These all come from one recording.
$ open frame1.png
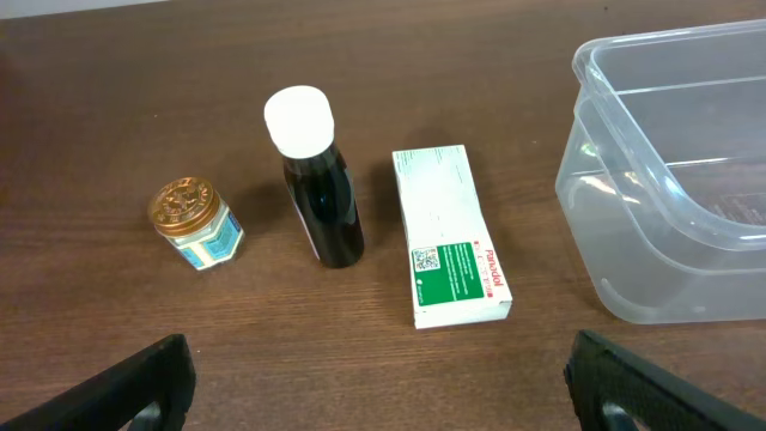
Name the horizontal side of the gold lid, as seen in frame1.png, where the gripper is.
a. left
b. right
b
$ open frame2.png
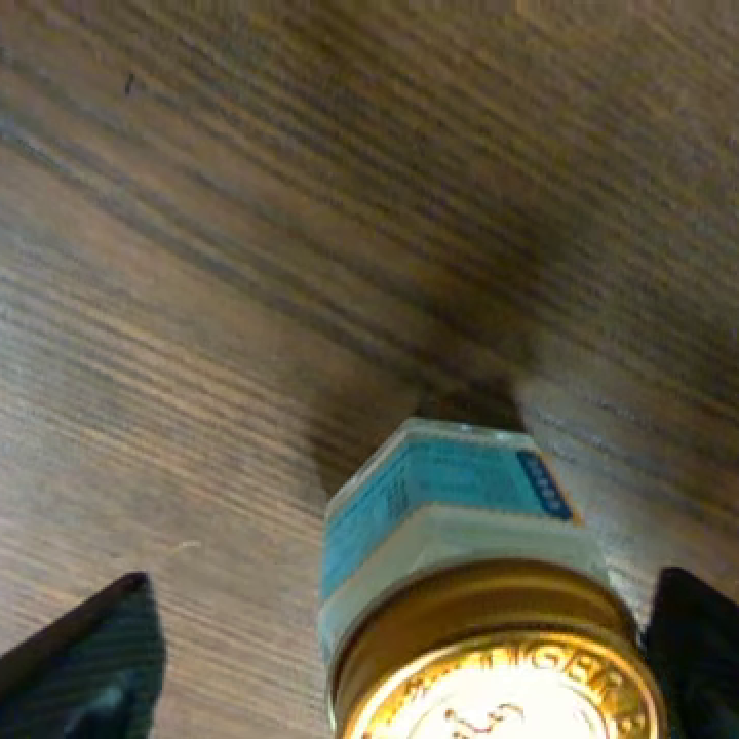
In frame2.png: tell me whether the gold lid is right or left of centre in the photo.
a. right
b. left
a
